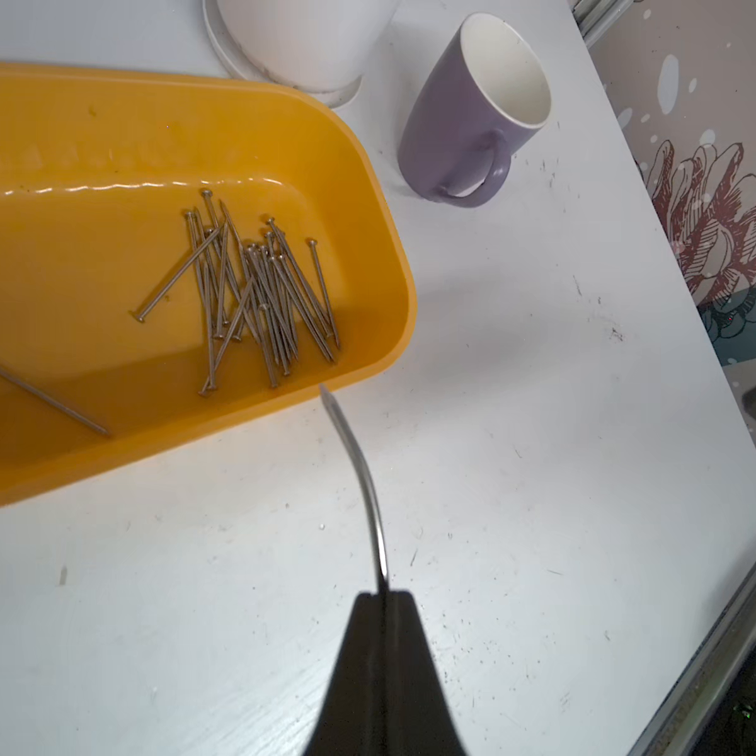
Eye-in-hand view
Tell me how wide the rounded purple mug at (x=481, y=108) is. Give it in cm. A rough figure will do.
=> around 8 cm
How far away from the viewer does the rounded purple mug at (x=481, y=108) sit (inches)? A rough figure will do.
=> around 11 in
